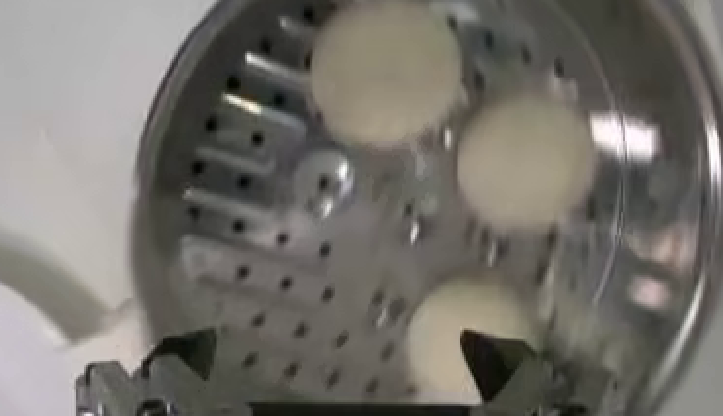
Q1. Depth of the point at (565, 205) from the viewer?
A1. 347 millimetres

Q2. what depth is the point at (265, 281) at
A2. 344 millimetres

Q3. Looking at this photo, what's the depth of the point at (22, 165)?
A3. 424 millimetres

Q4. Between the point at (6, 189) and the point at (298, 332), which is further from where the shot was taken?
A4. The point at (6, 189)

